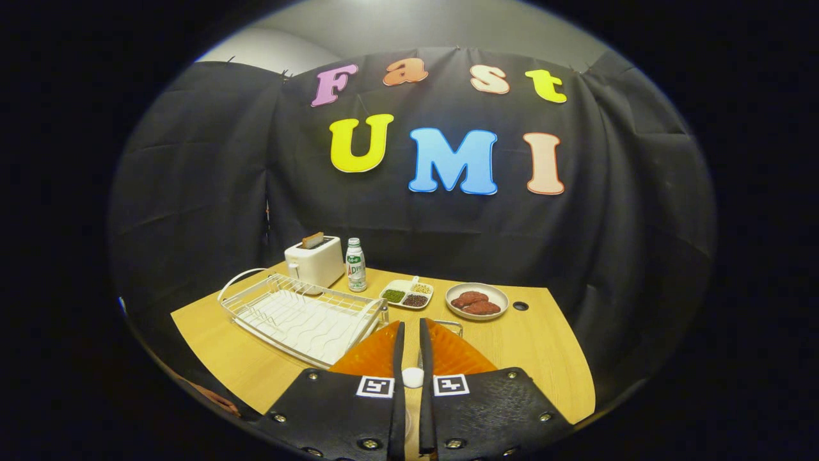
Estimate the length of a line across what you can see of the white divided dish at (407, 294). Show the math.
Physical span ≈ 16.7 cm
Opposite edges: (380, 293), (432, 293)
Apparent span = 432 − 380 = 52 px
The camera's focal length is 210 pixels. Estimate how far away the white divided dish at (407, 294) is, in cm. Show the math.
Distance = focal length × physical span ÷ apparent span = 210 × 16.7 ÷ 52 = 67.4 cm
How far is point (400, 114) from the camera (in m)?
0.741
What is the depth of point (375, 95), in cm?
73.4
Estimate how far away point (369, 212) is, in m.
0.859
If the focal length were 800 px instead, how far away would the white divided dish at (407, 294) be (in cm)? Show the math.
Distance = focal length × physical span ÷ apparent span = 800 × 16.7 ÷ 52 = 256.9 cm
